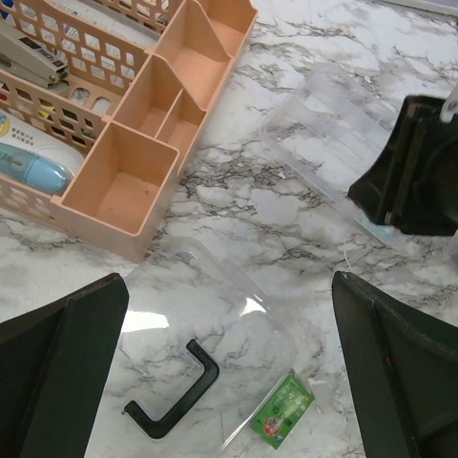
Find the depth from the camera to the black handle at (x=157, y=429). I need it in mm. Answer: Roughly 303 millimeters.
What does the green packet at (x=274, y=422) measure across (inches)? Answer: The green packet at (x=274, y=422): about 1.3 inches.
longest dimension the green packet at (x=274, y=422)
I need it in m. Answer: Around 0.056 meters long.
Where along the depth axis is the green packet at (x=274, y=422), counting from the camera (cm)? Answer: I'd say 32.7 centimeters.
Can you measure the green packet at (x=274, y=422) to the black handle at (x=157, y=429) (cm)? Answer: I get 10.0 centimeters.
